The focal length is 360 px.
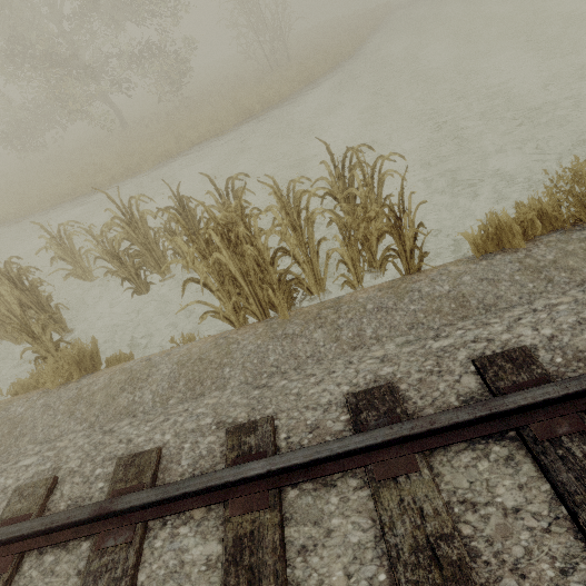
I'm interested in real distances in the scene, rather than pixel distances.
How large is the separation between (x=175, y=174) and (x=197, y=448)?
11.8m

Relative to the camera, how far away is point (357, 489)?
230cm

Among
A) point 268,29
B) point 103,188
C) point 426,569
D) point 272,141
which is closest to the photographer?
point 426,569

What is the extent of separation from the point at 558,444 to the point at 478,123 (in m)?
8.21

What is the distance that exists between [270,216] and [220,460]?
6.01 metres

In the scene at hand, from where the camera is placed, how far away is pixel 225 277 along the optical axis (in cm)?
418

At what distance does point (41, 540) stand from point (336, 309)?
3122mm

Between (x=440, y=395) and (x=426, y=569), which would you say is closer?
(x=426, y=569)

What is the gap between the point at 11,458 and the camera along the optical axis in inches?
139

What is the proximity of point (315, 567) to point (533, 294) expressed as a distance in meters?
2.82

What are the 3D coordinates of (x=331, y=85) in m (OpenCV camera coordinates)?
(1.71, -9.26, 15.76)

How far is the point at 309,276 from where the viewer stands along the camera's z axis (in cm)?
488

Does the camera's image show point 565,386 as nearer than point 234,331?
Yes

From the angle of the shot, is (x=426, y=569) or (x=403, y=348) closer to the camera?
(x=426, y=569)

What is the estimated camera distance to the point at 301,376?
10.5 feet

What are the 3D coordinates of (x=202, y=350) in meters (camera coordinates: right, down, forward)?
(-1.03, 0.66, 4.04)

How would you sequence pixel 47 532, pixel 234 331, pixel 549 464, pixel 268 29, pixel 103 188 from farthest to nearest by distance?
pixel 268 29 > pixel 103 188 > pixel 234 331 > pixel 47 532 > pixel 549 464

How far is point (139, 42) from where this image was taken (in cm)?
1825

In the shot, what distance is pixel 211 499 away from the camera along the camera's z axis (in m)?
2.46

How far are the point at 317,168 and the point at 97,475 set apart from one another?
8.12 meters

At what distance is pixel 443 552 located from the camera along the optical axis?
1.90 meters

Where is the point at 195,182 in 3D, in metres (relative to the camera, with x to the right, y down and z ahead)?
(-3.15, -3.54, 11.32)

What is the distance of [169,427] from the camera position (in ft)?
10.3
